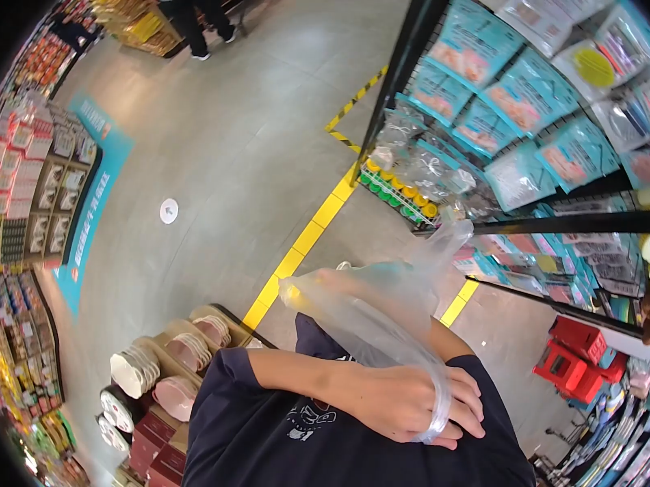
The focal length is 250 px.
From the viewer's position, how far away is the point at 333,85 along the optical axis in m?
1.543

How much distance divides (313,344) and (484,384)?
0.323m

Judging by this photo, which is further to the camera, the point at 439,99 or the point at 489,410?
the point at 439,99

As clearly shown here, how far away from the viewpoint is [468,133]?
0.498m

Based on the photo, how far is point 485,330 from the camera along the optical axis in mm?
1549

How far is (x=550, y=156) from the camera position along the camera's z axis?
1.063ft

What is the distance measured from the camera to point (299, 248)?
154.7cm

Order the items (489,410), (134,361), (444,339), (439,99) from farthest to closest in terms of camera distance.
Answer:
(134,361) → (439,99) → (444,339) → (489,410)

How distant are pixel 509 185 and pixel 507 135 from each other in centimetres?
14.4

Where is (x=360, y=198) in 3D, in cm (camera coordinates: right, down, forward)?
(22.1, -28.3, 153.5)

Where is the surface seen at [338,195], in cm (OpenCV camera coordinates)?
(8.1, -30.3, 155.7)

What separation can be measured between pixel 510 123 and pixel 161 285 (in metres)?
2.207

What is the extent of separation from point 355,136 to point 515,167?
1.214 metres

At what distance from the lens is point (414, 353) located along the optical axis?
209 mm

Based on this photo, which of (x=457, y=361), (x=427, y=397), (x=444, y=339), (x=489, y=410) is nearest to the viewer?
(x=427, y=397)

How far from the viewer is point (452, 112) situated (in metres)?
0.474

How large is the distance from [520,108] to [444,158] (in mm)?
288

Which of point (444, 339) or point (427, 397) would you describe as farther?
point (444, 339)

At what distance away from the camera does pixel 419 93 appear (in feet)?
1.630

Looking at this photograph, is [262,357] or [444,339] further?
[444,339]

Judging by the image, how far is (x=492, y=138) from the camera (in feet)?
1.519

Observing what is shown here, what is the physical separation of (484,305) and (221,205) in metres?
2.009

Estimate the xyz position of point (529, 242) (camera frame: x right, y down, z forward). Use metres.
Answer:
(0.620, -0.011, 0.574)
